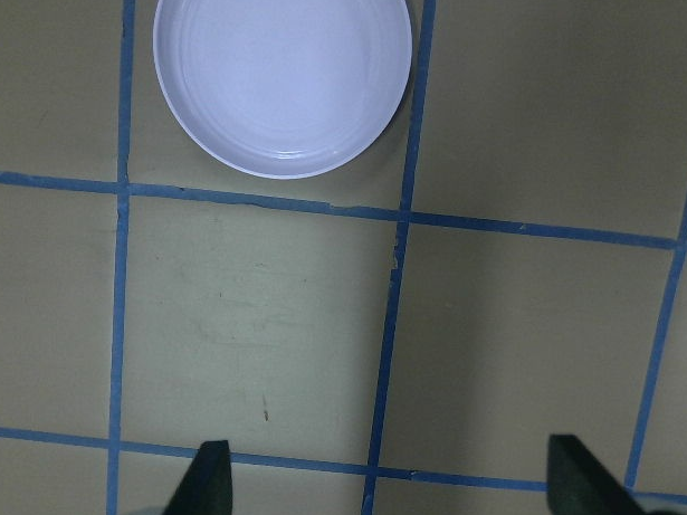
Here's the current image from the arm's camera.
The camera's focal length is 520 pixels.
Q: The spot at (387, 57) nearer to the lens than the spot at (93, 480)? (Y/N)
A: Y
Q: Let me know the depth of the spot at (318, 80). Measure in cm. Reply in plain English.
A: In this image, the depth of the spot at (318, 80) is roughly 42.8 cm.
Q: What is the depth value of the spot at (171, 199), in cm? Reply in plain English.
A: The estimated depth of the spot at (171, 199) from the camera is 45.1 cm.
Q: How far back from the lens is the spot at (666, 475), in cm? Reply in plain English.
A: Seen from the camera, the spot at (666, 475) lies at a depth of 48.2 cm.
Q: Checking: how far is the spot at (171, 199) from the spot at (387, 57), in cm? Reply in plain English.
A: From the spot at (171, 199) to the spot at (387, 57) it is 21.7 cm.
